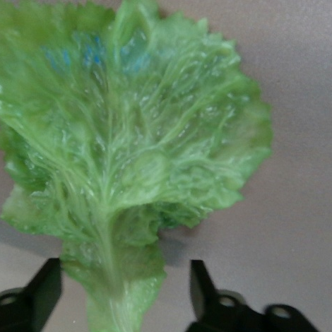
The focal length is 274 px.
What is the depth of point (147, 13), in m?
0.089
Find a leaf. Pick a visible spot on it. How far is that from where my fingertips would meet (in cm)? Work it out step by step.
Where the fingertips would meet: at (127, 270), depth ≈ 16.4 cm
Leaf: at (116, 155), depth ≈ 10.7 cm
Ahead = object depth − fingertip depth = 10.7 − 16.4 = -5.7 cm
Right of the fingertips ≈ -0.1 cm
Down from the fingertips ≈ -6.6 cm
Distance = √(ahead² + right² + down²) = √((-5.7)² + (-0.1)² + (-6.6)²) = 8.7 cm
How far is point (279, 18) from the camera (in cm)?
9.6
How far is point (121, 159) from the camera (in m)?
0.107
